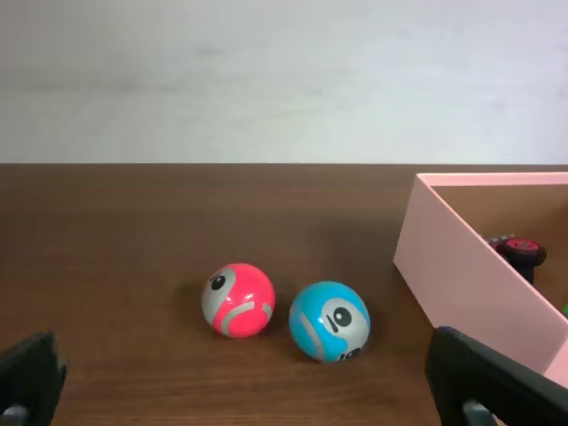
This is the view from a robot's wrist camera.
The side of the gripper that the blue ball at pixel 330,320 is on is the right.
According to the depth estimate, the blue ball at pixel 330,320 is 26.7 centimeters from the camera.
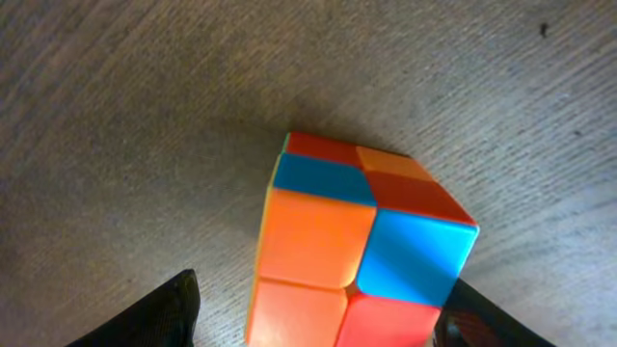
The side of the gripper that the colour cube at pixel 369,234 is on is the right.
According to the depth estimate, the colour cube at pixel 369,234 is 7.2 centimeters from the camera.
